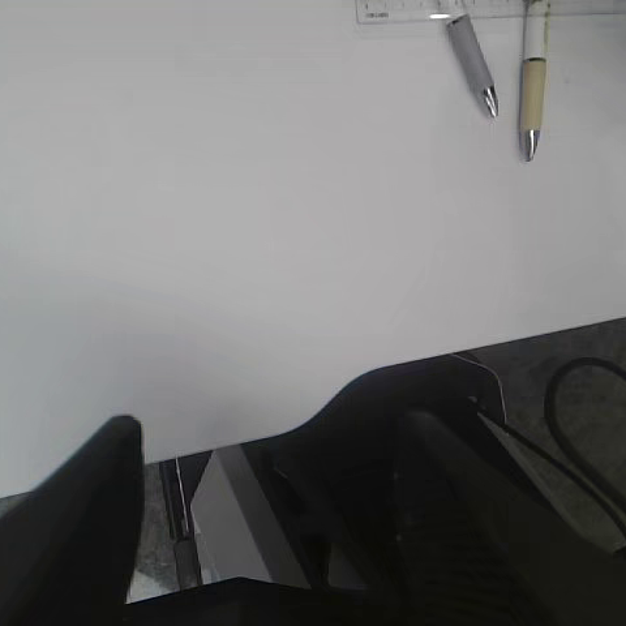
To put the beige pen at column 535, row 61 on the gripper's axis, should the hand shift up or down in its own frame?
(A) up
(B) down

A

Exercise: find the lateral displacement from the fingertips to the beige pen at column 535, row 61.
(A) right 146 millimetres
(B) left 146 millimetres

A

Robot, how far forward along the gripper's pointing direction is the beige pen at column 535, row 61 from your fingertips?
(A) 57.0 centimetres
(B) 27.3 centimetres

B

